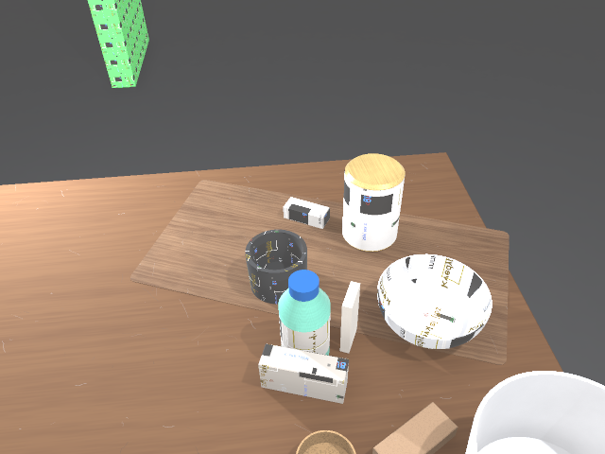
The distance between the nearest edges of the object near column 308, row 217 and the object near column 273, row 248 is 8 cm.
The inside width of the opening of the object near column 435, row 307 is 12 cm.
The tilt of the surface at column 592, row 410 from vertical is 4 degrees.
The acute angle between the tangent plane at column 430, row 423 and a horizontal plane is 0 degrees.
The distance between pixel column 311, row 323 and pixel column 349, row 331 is 6 cm.
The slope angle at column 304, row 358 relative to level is 0 degrees.
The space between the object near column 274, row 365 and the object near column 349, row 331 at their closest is 3 cm.
